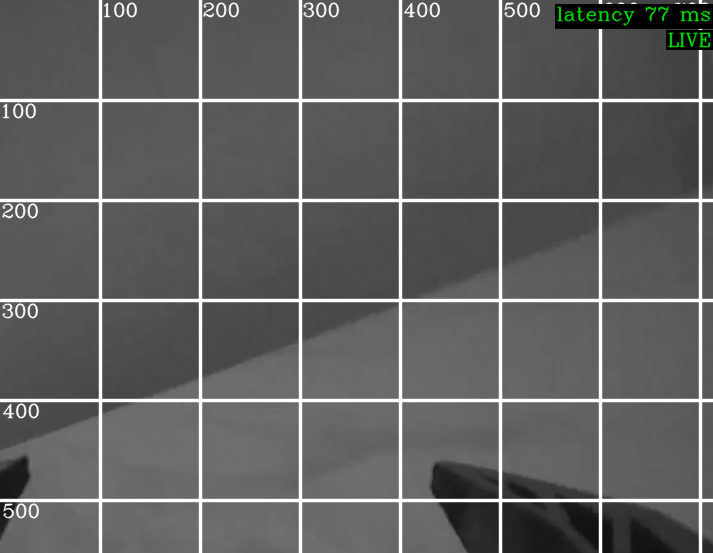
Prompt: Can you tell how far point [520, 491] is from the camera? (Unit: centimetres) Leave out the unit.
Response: 9.6

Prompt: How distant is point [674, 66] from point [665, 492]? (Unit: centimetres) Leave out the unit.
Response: 81.6

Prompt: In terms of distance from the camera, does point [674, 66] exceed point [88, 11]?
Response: Yes.

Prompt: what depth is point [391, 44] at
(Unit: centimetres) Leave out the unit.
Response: 89.1

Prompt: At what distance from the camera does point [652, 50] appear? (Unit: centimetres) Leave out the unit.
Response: 95.6

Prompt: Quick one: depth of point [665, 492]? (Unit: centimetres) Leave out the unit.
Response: 35.5

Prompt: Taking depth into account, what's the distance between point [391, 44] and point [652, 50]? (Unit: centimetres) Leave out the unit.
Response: 40.2

